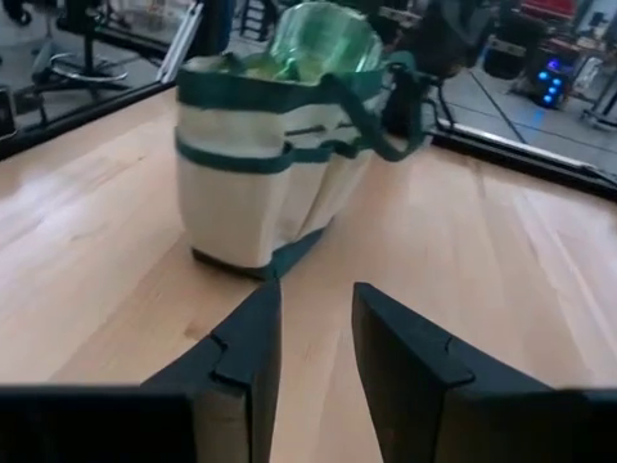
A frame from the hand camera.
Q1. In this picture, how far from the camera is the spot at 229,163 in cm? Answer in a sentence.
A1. The spot at 229,163 is at a depth of 23.9 cm.

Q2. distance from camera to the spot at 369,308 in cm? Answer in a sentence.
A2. The range from the camera to the spot at 369,308 is 9.0 cm.

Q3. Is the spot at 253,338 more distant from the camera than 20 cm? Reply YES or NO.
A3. NO

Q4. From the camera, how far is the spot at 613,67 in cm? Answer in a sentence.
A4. The camera sees the spot at 613,67 at a depth of 486.3 cm.

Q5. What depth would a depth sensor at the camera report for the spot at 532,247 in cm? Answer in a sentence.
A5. In camera coordinates, the spot at 532,247 has a depth of 47.3 cm.

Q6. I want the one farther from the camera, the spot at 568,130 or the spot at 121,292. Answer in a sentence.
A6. Comparing the spot at 121,292 and the spot at 568,130, the more distant object is the spot at 568,130.

